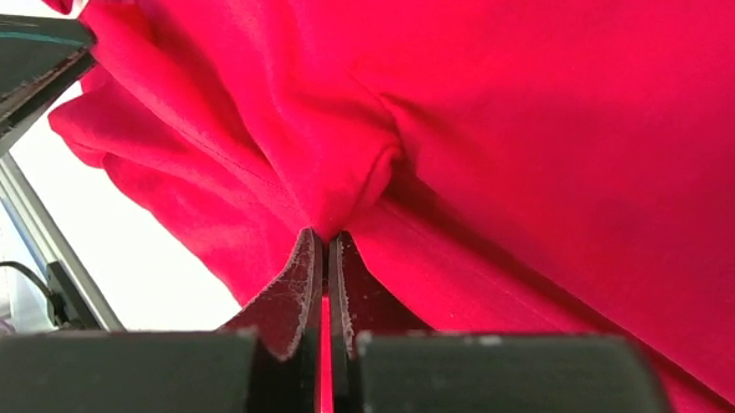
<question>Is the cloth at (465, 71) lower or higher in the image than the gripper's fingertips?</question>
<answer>The cloth at (465, 71) is higher in the image.</answer>
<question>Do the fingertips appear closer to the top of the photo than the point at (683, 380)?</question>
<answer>Yes.</answer>
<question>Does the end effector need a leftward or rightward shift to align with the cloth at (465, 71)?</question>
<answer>Right for the cloth at (465, 71).</answer>
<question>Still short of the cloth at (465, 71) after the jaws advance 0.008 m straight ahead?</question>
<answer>Yes</answer>
